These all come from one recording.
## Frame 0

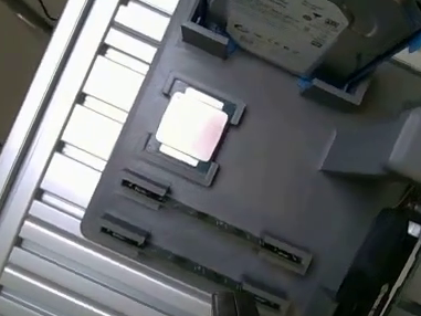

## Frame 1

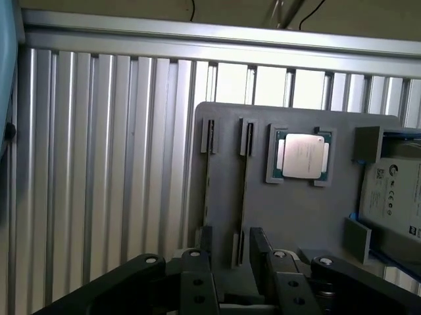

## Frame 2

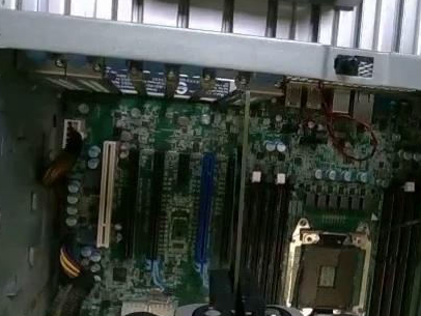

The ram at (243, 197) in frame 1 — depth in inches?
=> 10.2 inches.
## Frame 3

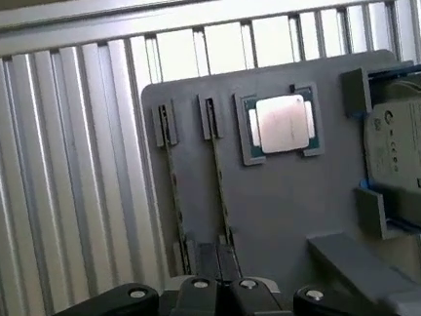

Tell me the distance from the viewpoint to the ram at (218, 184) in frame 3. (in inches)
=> 12.4 inches.
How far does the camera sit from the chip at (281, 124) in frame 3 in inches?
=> 11.8 inches.
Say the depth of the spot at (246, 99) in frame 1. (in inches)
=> 10.5 inches.
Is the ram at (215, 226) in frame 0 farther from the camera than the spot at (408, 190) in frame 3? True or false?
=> True.
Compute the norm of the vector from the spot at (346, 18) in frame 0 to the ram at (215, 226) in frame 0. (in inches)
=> 6.7 inches.
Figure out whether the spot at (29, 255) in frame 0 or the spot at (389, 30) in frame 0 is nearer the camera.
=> The spot at (389, 30) in frame 0.
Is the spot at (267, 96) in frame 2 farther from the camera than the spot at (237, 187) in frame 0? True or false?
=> False.
